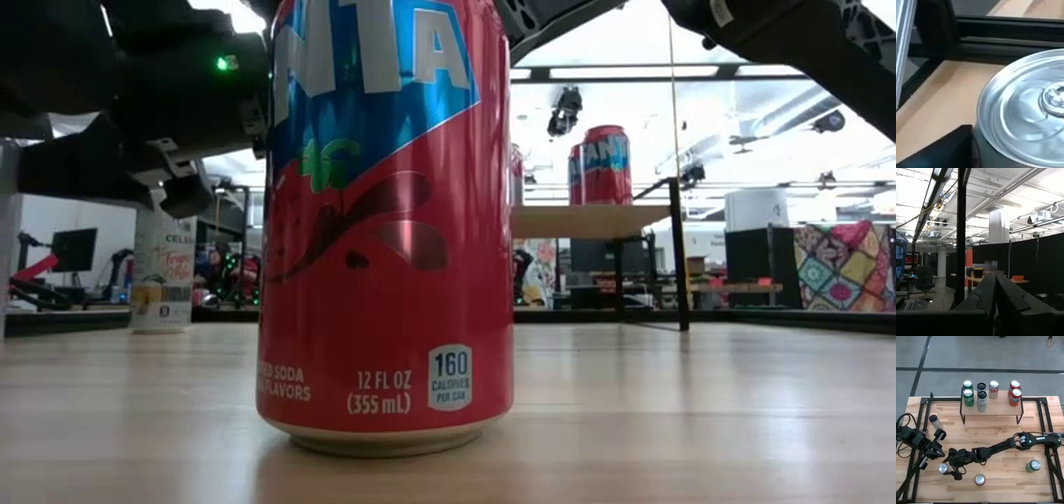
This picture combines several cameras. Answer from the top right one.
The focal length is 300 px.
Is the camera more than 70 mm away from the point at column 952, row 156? yes
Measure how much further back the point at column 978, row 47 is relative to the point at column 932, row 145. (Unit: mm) 250 mm
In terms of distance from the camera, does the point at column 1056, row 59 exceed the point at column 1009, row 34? no
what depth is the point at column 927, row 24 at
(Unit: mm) 337 mm
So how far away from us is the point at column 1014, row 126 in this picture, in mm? 81 mm
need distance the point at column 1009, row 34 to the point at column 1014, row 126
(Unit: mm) 296 mm
